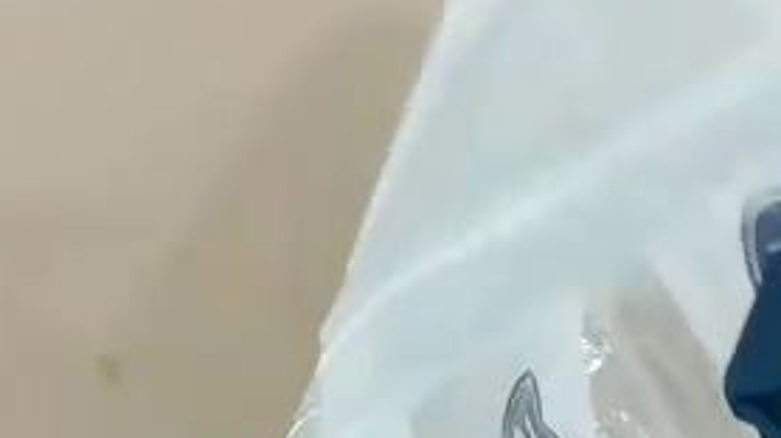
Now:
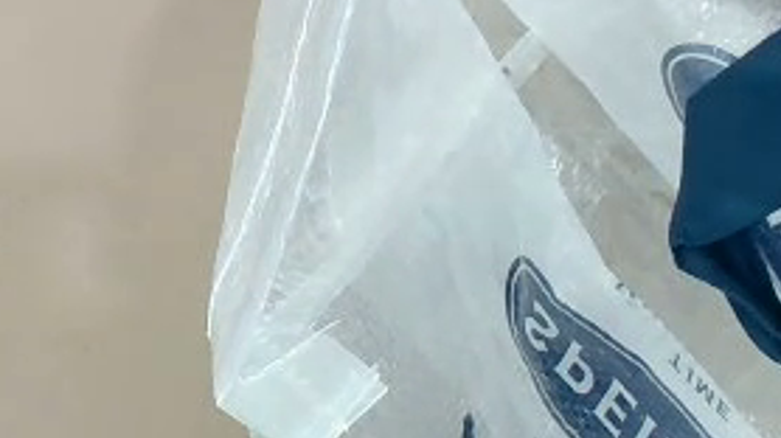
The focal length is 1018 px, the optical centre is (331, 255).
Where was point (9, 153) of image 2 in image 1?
[152, 258]
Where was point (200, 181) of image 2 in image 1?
[315, 295]
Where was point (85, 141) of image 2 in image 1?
[219, 254]
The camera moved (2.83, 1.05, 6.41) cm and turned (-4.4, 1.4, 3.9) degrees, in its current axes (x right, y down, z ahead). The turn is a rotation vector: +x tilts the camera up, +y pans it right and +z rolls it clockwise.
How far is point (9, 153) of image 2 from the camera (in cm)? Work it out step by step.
In image 1: (152, 258)
Lens distortion: too large to triangulate
Depth by eye: about 34.0 cm
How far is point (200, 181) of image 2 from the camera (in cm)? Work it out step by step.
In image 1: (315, 295)
Lens distortion: small
With the camera's turn undone = (315, 295) rotated by (4.4, -1.4, -3.9) degrees = (290, 219)
Disparity in x = 290 - 200 = 90 px
Pixels from centre = 290 - 331 = -41 px
Depth = (focal length * move right - pixels from centre * move ahead) / disparity = (1018 * 2.83 - (-41) * 6.41) / 90 = (2880.94 - (-262.81)) / 90 = 3143.75 / 90 = 34.9 cm
